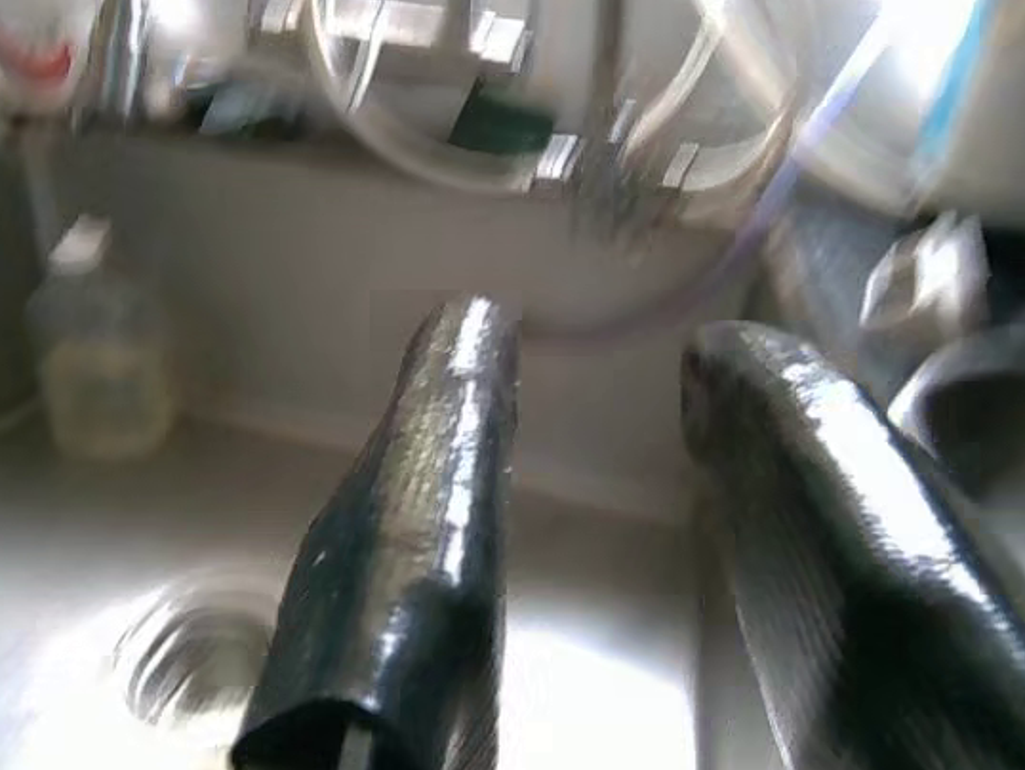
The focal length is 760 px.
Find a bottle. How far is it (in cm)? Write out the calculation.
Pixel: (100, 330)
Opposite edges: (39, 347), (163, 328)
Size in the image = √((163 − 39)² + (347 − 328)²) = 125 px
Real size ≈ 8.4 cm
Distance from the camera = focal length × real size / size in the image = 760 × 8.4 / 125 = 51.1 cm
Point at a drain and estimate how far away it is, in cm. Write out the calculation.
Pixel: (189, 662)
Opposite edges: (161, 729), (216, 591)
Size in the image = √((216 − 161)² + (729 − 591)²) = 149 px
Real size ≈ 8.7 cm
Distance from the camera = focal length × real size / size in the image = 760 × 8.7 / 149 = 44.4 cm
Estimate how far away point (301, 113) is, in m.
0.534
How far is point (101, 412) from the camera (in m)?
0.550
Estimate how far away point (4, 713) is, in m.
0.383
